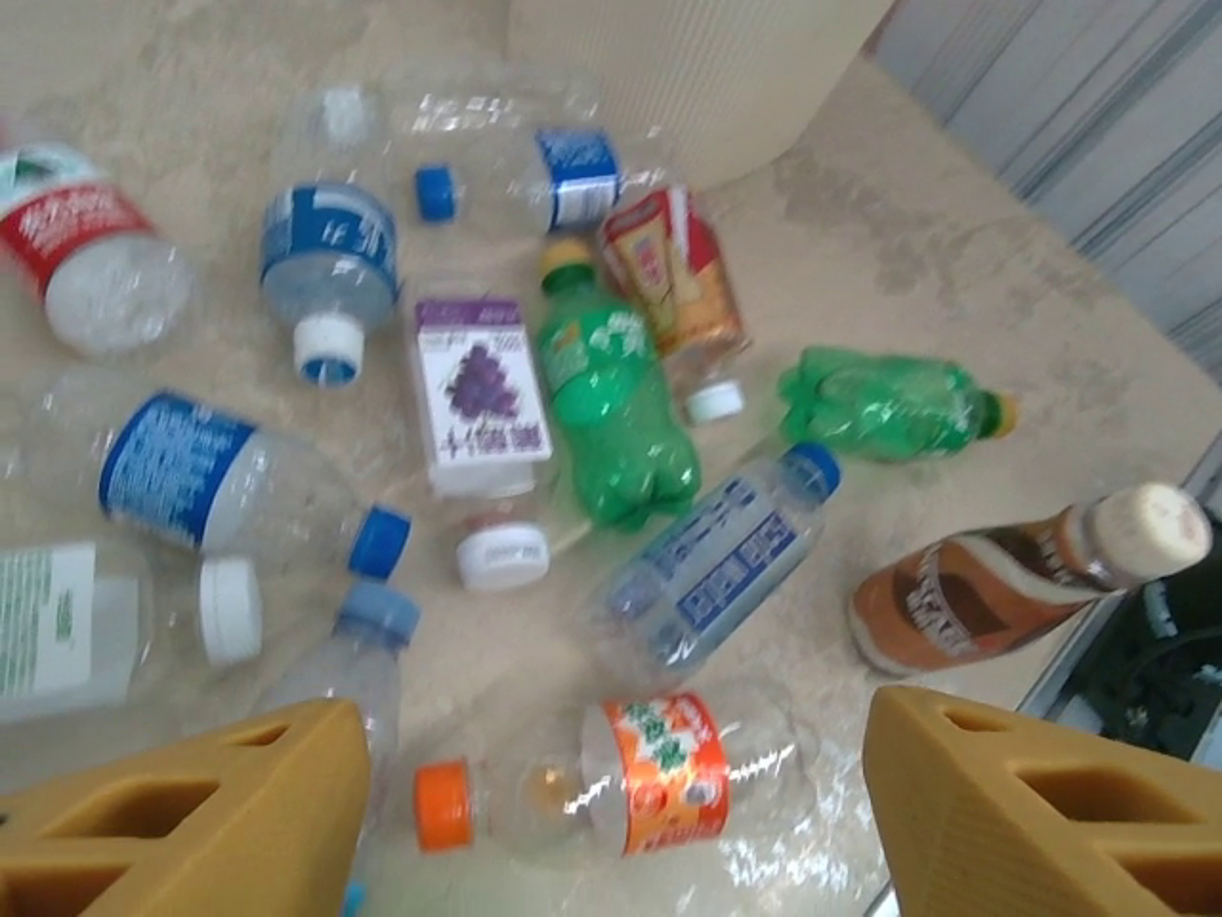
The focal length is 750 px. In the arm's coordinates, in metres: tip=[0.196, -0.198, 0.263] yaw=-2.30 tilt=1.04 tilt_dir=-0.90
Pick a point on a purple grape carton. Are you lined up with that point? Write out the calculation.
Purple grape carton: pixel (468, 381)
Where the gripper would land if lowered straight down: (443, 847)
Offset right in the image ≈ -0.012 m, after correcting for the viewing angle (in raw pixels, the point is right of the landing spot)
Offset up in the image ≈ 0.195 m
Image right, in the arm's axes = (cos(yaw), sin(yaw)) = (cos(-2.30), sin(-2.30)) = (-0.666, -0.746)
Image up, in the arm's axes = (-sin(yaw), cos(yaw)) = (0.746, -0.666)
Move = offset right * image right + offset up * image up = -0.012 * (-0.666, -0.746) + 0.195 * (0.746, -0.666) = (0.153, -0.121) m
Goal = tip + move = (0.196, -0.198) + (0.153, -0.121) = (0.349, -0.319) m
Distance to move = sqrt(0.153^2 + (-0.121)^2) = 0.195 m
Lined up (within 0.02 m)? 0.195 >= 0.02, so no
